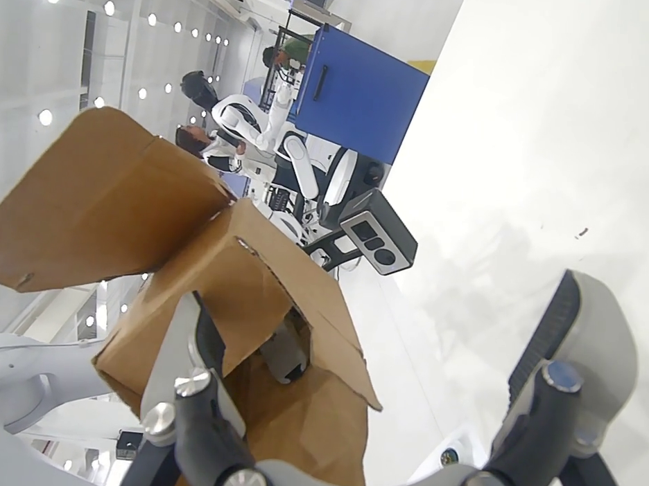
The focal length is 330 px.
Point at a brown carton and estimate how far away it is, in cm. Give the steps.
Location: (111, 202)
Endpoints: (31, 167), (363, 453)
Apparent size = sqrt((363 - 31)**2 + (453 - 167)**2) = 438 px
Physical size ~ 15.9 cm
Distance = focal length * physical size / apparent size = 330 * 15.9 / 438 = 12.0 cm
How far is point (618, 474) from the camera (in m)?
0.208
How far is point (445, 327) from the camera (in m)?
0.408
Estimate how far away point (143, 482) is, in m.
0.072
